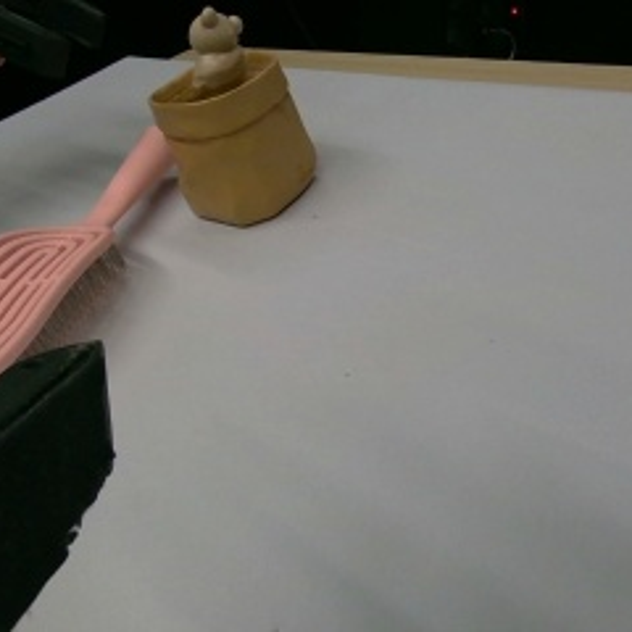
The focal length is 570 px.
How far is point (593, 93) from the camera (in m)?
0.38
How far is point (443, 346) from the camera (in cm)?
23.8
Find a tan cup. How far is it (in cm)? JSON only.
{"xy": [243, 154], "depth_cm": 30.9}
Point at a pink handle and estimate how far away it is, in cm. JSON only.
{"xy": [148, 161], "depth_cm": 36.7}
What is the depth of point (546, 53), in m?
1.51
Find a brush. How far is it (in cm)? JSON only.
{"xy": [3, 309], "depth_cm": 26.3}
